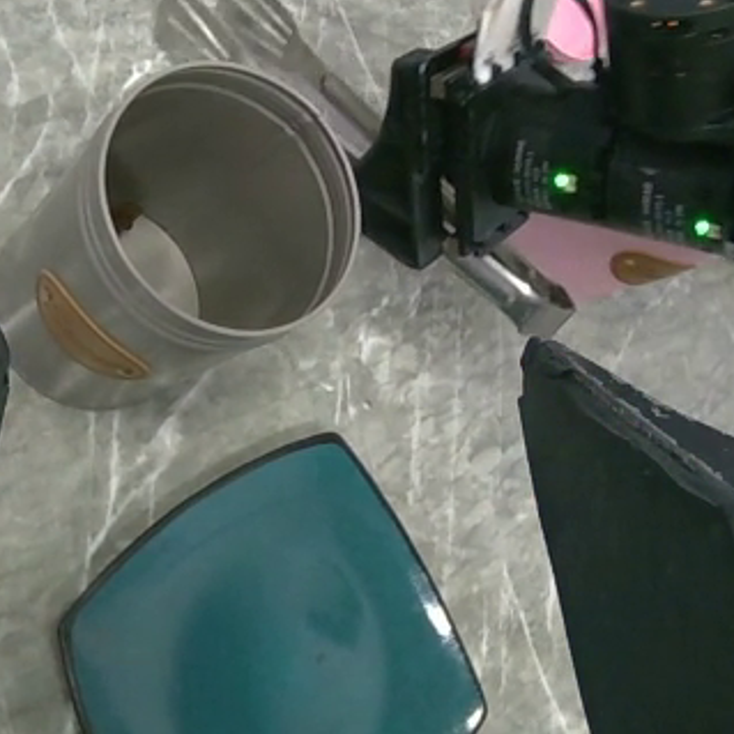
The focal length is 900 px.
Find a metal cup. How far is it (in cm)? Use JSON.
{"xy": [199, 228], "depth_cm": 43.5}
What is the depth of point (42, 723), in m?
0.377
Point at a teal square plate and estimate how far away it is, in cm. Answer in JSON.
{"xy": [265, 645], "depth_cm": 42.0}
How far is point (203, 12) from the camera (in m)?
0.537
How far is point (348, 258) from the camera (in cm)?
33.7
